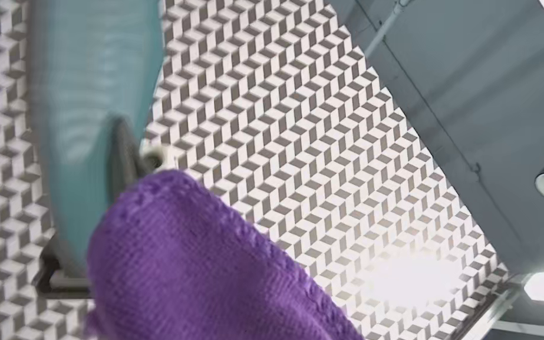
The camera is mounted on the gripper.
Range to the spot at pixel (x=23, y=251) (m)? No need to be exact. around 0.61 meters
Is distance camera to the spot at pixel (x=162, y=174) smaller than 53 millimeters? nope
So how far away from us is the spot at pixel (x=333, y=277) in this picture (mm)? around 710 millimeters
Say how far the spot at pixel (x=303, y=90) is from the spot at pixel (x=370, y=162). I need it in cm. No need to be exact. around 18 centimeters
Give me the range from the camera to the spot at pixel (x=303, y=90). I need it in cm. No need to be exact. around 74 centimeters
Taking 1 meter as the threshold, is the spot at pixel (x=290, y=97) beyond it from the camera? nope
